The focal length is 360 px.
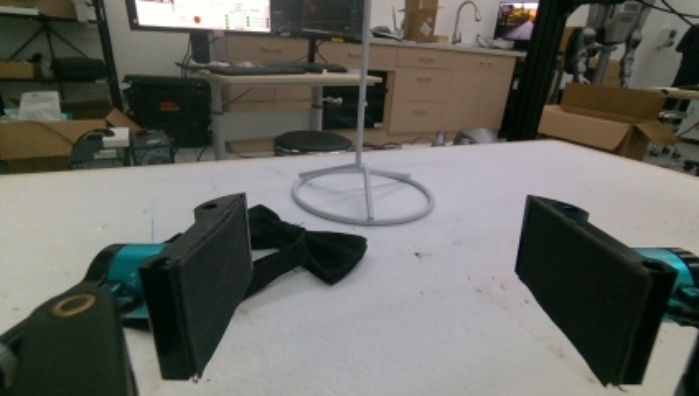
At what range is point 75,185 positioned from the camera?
1.083 ft

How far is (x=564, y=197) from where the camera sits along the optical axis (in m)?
0.390

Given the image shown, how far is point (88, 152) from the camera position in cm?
129.6

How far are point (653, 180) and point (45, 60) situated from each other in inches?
129.01

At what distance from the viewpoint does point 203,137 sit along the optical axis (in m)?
2.678

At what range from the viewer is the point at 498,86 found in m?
3.463

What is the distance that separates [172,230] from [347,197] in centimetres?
15.5

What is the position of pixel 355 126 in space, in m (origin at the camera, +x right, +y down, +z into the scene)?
(0.045, -0.595, 2.967)

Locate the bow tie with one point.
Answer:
[319,248]

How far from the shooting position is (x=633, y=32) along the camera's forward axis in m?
2.930

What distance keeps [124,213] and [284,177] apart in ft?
0.505

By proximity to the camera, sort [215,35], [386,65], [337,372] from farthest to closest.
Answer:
[386,65], [215,35], [337,372]

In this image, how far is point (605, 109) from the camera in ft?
6.646

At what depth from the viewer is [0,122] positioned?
1.795 metres

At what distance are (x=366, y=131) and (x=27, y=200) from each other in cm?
283.6

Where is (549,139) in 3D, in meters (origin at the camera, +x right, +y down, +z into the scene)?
(1.144, -0.336, 2.038)

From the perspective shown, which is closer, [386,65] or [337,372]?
[337,372]

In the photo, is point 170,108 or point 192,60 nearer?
point 192,60
